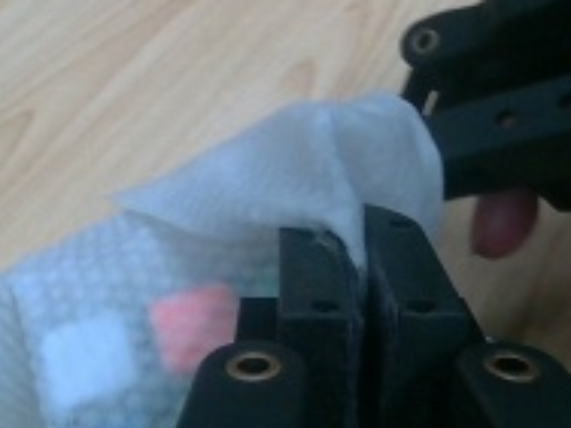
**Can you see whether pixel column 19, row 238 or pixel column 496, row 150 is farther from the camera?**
Pixel column 19, row 238

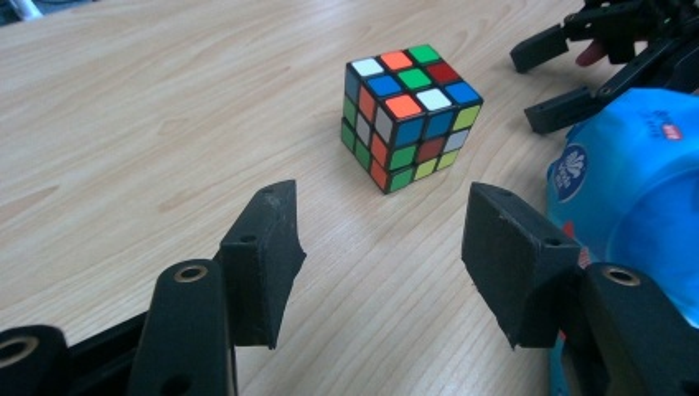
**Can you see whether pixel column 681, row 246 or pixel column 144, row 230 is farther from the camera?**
Pixel column 144, row 230

